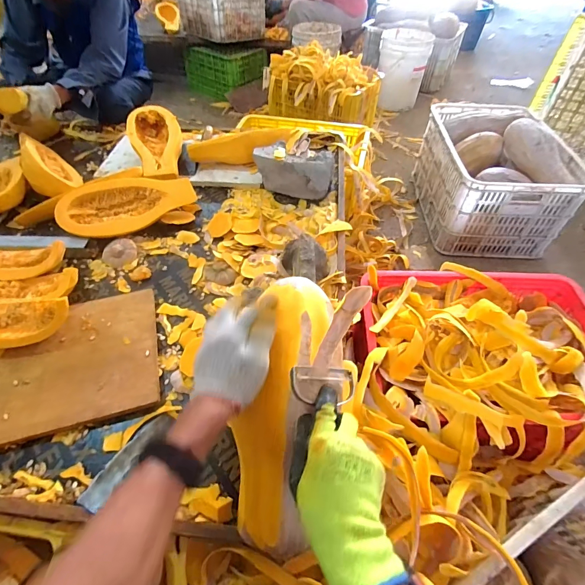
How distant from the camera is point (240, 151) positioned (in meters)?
1.090

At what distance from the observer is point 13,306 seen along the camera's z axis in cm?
69.0

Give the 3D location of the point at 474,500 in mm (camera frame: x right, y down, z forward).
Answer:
(325, 371, 623)

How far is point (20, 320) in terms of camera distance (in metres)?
0.683

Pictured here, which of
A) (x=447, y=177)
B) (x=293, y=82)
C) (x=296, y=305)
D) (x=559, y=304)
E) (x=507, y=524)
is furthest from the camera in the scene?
(x=293, y=82)

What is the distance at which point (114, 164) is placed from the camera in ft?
3.679

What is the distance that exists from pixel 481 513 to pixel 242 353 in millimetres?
519

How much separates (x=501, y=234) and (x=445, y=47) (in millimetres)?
1632

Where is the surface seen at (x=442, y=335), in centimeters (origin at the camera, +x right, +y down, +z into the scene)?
(31.8, 9.0, 73.2)

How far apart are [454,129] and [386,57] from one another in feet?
3.462

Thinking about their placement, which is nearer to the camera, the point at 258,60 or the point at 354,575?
the point at 354,575

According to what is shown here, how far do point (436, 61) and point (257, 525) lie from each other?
2.591 m

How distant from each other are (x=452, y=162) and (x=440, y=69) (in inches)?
59.74

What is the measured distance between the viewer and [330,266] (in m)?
0.844

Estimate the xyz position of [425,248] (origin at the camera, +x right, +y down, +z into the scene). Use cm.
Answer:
(50.3, -16.9, 129.2)

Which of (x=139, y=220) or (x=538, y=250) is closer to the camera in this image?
(x=139, y=220)

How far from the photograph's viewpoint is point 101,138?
125.1 centimetres

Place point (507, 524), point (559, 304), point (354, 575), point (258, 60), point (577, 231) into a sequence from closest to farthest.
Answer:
point (354, 575) → point (507, 524) → point (559, 304) → point (577, 231) → point (258, 60)

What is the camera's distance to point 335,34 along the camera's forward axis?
6.773ft

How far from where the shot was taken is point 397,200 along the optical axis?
1512mm

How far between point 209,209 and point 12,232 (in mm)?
542

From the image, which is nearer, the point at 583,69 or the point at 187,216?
the point at 187,216

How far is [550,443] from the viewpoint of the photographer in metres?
0.628
